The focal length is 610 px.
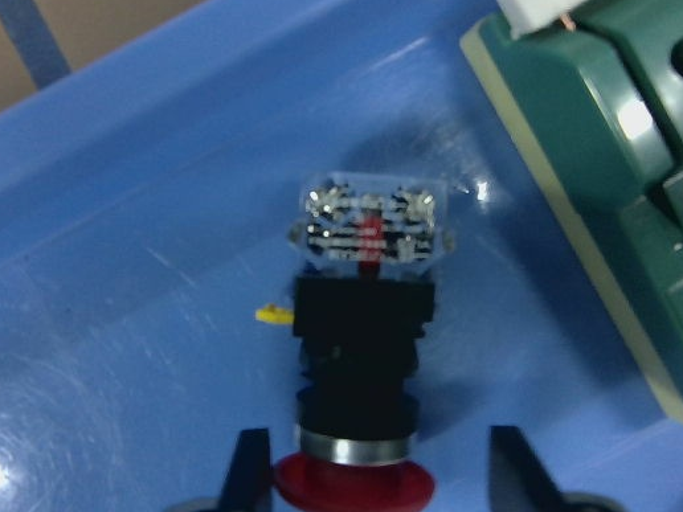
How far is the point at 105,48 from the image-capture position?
15.7 centimetres

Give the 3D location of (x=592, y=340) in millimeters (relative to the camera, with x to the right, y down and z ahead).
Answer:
(68, 23, 170)

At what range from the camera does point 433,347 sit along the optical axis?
0.167m

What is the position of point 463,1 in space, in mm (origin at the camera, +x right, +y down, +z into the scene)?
(30, -63, 150)

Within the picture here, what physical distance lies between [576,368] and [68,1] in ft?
0.547

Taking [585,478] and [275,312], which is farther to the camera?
[585,478]

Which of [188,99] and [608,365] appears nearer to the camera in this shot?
[188,99]

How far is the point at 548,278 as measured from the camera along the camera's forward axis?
16.8 centimetres

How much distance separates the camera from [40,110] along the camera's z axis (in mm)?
127

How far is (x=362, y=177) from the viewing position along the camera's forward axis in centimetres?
14.0

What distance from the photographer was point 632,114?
0.386 ft

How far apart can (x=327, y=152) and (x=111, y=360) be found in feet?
0.259

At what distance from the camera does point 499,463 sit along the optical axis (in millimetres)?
148

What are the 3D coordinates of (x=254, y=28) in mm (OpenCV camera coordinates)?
(-18, -48, 129)

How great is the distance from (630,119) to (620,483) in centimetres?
10.8

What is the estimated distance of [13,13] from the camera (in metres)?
0.155

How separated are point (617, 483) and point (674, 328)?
58mm

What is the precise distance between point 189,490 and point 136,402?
0.091ft

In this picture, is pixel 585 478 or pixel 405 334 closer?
pixel 405 334

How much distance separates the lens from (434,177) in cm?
16.3

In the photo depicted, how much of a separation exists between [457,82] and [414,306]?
0.063 m
